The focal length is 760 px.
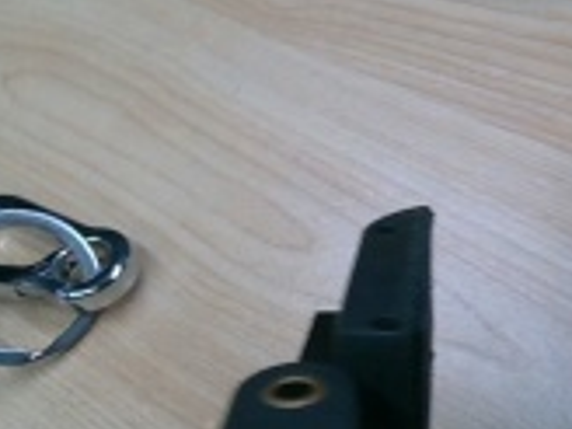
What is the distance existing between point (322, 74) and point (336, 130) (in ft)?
0.06

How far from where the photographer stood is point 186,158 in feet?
0.60

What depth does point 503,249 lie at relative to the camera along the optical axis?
0.15 m

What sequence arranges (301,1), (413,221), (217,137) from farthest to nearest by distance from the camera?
(301,1), (217,137), (413,221)

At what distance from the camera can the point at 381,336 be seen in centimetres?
7.3

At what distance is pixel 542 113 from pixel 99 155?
10.3 centimetres

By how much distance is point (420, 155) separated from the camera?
167 mm

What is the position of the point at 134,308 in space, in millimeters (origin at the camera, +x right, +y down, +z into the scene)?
(-29, 19, 160)

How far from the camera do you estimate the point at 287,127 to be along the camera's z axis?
0.597ft

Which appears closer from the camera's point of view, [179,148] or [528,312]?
[528,312]

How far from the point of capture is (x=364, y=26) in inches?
7.79

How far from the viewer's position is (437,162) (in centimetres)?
16.4

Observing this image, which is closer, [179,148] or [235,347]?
[235,347]

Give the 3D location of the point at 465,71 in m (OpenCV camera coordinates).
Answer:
(0.043, -0.035, 0.180)

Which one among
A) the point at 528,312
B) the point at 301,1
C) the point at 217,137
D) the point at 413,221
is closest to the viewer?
the point at 413,221

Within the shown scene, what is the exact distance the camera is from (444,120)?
0.563 ft

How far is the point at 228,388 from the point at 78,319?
0.04 meters

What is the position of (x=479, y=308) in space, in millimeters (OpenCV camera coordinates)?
(37, 18, 140)

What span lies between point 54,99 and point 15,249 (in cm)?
4.6

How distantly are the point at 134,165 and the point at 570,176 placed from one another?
0.323ft

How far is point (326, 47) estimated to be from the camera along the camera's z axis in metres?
0.20

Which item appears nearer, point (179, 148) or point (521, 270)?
point (521, 270)
